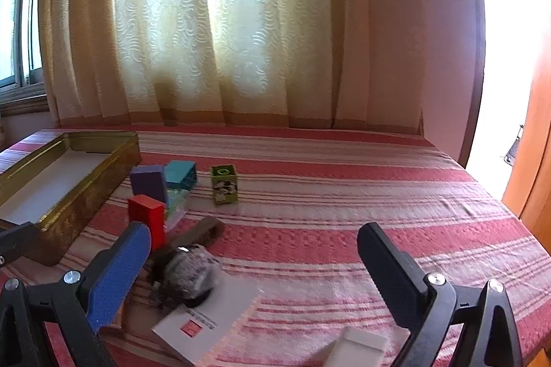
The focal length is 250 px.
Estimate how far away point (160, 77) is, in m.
0.585
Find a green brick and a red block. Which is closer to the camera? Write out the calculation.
Green brick: at (224, 175), depth ≈ 30.5 cm
Red block: at (146, 210), depth ≈ 19.9 cm
Compare the depths: 19.9 < 30.5
Answer: red block
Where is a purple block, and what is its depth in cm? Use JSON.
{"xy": [146, 179], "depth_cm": 25.5}
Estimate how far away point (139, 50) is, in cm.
52.0
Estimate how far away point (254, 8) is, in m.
0.472
